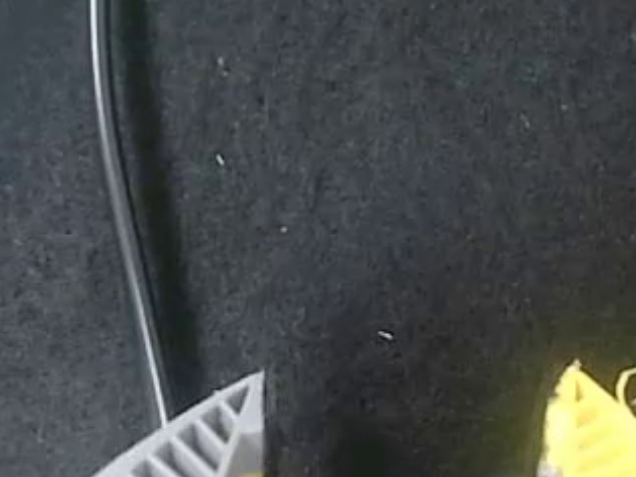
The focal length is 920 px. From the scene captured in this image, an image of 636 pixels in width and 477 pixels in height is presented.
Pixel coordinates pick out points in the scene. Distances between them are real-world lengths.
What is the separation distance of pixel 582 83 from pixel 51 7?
0.08 meters

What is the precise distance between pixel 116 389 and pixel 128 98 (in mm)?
44

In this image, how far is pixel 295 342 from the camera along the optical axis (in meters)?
0.14

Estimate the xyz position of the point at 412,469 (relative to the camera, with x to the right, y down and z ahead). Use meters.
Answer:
(0.014, 0.034, 0.133)

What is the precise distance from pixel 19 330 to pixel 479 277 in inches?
2.73

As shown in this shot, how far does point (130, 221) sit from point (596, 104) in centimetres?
7.1

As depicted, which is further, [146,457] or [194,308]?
[194,308]

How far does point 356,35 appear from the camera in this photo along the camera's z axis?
139mm

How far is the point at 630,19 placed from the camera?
5.30 inches

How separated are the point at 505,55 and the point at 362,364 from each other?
0.166 ft

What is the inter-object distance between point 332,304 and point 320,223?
1.2 centimetres

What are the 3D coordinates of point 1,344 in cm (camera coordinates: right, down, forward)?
(-4.8, 1.6, 14.0)

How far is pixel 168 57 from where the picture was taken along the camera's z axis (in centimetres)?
14.1

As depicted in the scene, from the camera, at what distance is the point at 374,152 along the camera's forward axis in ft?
0.45

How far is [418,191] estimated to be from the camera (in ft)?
0.45

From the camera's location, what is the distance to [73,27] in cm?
14.3

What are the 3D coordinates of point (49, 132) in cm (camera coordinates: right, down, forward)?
(-4.0, -1.6, 14.2)

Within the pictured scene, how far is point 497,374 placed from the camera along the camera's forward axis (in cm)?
13.3

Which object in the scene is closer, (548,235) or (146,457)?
(146,457)

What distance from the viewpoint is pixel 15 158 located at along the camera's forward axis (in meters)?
0.14
